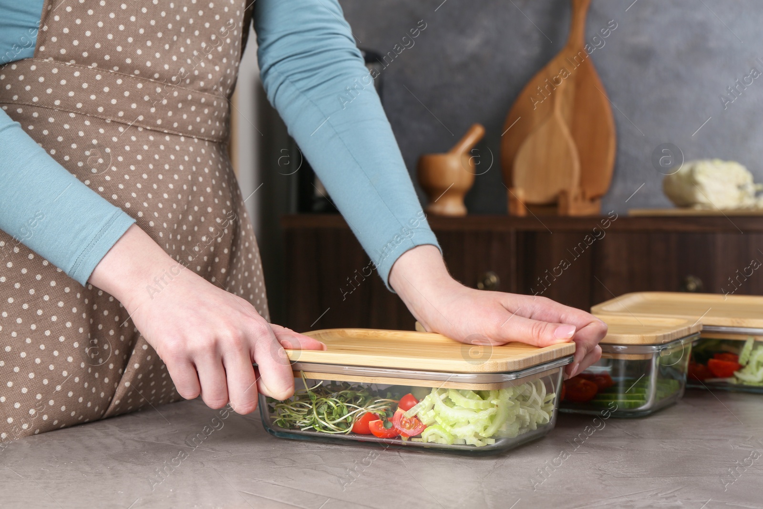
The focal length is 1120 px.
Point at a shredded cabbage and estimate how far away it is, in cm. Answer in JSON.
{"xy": [482, 413], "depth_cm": 77.5}
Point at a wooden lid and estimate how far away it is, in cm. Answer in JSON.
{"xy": [423, 352], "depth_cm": 85.9}
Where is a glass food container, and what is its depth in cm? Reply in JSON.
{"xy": [419, 390], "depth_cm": 78.2}
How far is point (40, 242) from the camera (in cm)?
82.0
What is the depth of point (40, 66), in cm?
95.6
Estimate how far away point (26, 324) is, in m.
0.904
